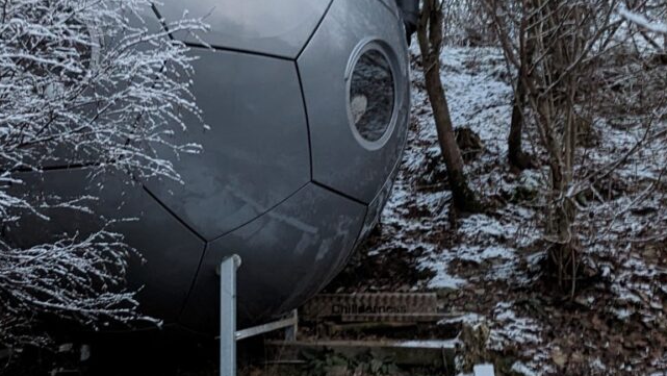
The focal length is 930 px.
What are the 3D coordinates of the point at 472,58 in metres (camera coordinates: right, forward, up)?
(1.84, 12.43, 1.70)

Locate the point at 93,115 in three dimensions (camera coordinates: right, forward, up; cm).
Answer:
(-118, 452, 36)

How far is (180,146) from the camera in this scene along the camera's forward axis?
4.60 metres

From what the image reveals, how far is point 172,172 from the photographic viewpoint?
4598 millimetres

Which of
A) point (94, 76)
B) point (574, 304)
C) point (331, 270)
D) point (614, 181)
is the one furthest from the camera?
point (614, 181)

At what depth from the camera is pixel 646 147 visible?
833 cm

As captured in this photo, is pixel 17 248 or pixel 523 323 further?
pixel 523 323

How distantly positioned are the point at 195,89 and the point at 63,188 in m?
0.84

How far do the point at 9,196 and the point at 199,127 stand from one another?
1.02m

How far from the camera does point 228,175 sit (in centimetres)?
470

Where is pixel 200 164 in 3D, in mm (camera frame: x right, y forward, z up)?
(-672, 4639, 119)

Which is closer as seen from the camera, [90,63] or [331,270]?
[90,63]

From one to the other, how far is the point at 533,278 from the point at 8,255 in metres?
3.93

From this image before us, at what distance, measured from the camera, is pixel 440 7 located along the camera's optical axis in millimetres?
8474

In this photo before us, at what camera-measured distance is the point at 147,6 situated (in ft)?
15.0

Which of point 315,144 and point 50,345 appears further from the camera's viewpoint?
point 50,345

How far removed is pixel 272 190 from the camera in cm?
482

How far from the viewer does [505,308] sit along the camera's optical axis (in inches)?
264

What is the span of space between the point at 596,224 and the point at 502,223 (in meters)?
0.95

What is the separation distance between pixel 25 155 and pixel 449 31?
9.33 m

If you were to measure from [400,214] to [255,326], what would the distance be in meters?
3.30

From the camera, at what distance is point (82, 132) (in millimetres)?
4528

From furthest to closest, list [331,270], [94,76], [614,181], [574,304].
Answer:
[614,181] → [574,304] → [331,270] → [94,76]
